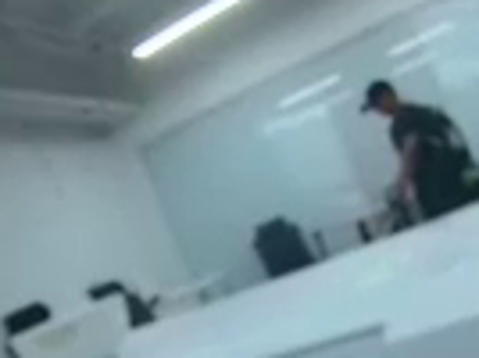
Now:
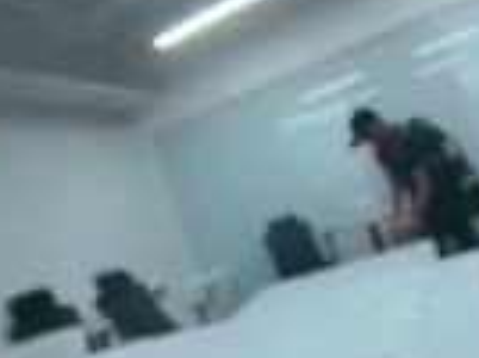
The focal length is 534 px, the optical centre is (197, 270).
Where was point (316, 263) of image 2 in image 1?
[306, 260]
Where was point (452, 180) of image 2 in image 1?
[444, 167]
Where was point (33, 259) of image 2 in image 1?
[25, 276]
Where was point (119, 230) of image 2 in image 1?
[109, 243]
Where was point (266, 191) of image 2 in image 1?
[252, 196]
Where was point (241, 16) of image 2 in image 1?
[218, 23]
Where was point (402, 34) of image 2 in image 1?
[377, 33]
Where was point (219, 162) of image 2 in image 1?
[204, 170]
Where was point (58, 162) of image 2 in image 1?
[44, 178]
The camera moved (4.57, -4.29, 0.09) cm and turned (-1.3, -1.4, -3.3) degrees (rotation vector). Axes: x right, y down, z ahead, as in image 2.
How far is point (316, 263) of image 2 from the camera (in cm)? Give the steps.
In image 1: (306, 260)
Lens distortion: small
Corrected for the turn = (306, 260) rotated by (1.3, 1.4, 3.3) degrees = (320, 255)
Shift in y = 255 - 263 = -8 px, too small to triangulate
Depth: about 532.5 cm
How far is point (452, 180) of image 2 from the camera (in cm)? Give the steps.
In image 1: (444, 167)
Lens distortion: too large to triangulate
Depth: about 318.4 cm
